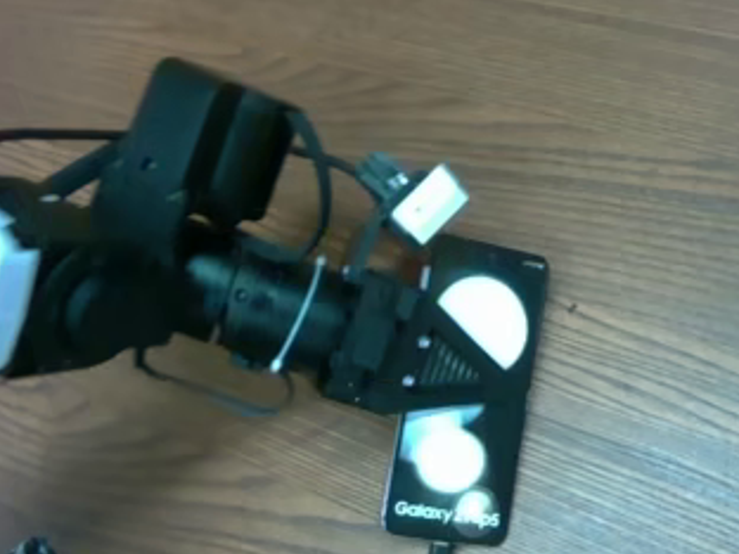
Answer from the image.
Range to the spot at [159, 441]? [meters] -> 0.50 meters
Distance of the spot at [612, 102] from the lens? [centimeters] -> 50 centimeters
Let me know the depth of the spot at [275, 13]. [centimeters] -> 62 centimeters
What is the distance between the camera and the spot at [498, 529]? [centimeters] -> 41 centimeters
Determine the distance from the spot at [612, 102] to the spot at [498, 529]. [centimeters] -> 29 centimeters
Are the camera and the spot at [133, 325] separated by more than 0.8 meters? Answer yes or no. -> No
